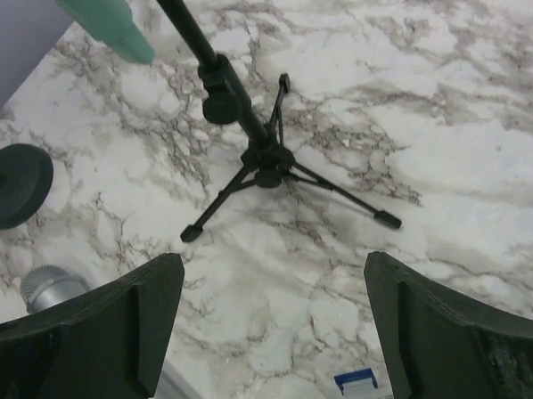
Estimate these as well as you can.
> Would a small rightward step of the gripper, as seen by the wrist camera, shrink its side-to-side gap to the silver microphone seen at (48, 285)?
no
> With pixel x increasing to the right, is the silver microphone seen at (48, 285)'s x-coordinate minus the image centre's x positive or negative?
negative
